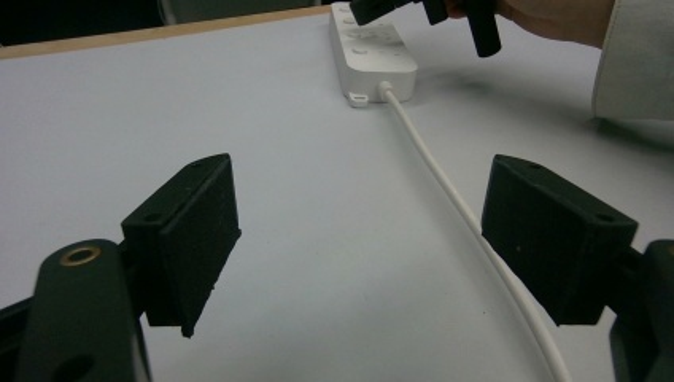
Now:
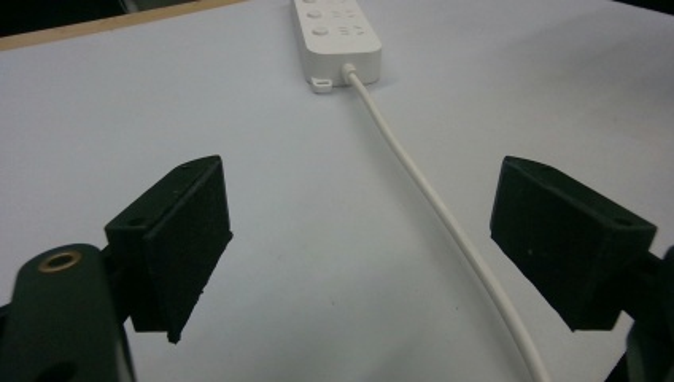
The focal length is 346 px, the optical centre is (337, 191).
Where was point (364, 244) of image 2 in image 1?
[396, 246]
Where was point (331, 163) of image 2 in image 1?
[365, 171]
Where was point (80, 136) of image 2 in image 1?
[135, 129]
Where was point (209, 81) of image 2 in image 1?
[252, 89]
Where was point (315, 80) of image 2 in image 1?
[352, 95]
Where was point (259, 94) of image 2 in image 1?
[299, 104]
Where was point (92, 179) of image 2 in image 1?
[146, 168]
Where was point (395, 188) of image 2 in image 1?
[425, 198]
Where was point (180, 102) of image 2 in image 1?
[226, 106]
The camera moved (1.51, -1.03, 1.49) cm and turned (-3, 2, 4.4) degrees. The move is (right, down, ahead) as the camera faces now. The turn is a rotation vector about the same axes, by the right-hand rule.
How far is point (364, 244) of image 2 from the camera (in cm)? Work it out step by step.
Same point in image 1: (396, 246)
Lens distortion: small
Corrected for the turn = (396, 246) rotated by (3, -2, -4.4) degrees = (387, 223)
Parallax in x = 387 - 364 = 23 px
Pixels from centre = 387 - 337 = 50 px
Depth = (focal length * move right - pixels from centre * move ahead) / parallax = (346 * 1.51 - 50 * 1.49) / 23 = (522.46 - 74.5) / 23 = 447.96 / 23 = 19.5 cm
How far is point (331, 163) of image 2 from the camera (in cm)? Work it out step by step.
Same point in image 1: (365, 171)
Lens distortion: small
Corrected for the turn = (365, 171) rotated by (3, -2, -4.4) degrees = (351, 151)
Parallax in x = 351 - 331 = 20 px
Pixels from centre = 351 - 337 = 14 px
Depth = (focal length * move right - pixels from centre * move ahead) / parallax = (346 * 1.51 - 14 * 1.49) / 20 = (522.46 - 20.86) / 20 = 501.6 / 20 = 25.1 cm
